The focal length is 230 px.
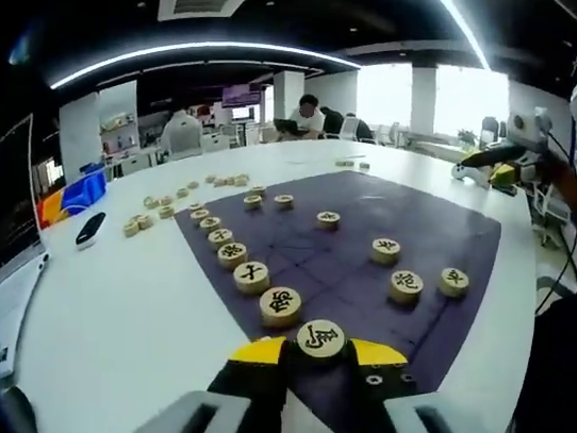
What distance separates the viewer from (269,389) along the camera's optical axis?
0.210 feet

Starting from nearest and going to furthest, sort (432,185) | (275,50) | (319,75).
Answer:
(432,185) → (275,50) → (319,75)

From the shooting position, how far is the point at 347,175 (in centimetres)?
47.9

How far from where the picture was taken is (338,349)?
10.1 centimetres

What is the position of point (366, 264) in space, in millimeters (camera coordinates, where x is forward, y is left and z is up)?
(184, -68, -41)

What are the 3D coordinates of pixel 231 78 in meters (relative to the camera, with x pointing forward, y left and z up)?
(5.347, 1.686, 3.930)

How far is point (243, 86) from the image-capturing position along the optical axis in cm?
289.9

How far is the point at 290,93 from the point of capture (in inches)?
238.93

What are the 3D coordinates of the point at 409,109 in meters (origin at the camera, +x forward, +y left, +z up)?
(4.169, -2.652, 2.546)

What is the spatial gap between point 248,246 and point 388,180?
14.16 inches

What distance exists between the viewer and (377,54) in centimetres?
391.4

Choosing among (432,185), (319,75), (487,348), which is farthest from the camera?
(319,75)

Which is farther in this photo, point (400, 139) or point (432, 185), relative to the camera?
point (400, 139)

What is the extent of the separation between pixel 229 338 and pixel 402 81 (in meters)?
5.740

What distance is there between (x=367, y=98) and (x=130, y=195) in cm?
586.7

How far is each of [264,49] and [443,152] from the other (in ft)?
13.568

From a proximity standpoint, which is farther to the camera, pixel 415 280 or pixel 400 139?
pixel 400 139

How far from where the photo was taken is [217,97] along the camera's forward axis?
5.408m

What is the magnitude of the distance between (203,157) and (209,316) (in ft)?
2.792

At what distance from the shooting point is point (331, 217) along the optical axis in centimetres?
25.1

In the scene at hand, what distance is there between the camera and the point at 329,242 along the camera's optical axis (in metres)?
0.222

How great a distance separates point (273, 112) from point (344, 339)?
735.6 cm
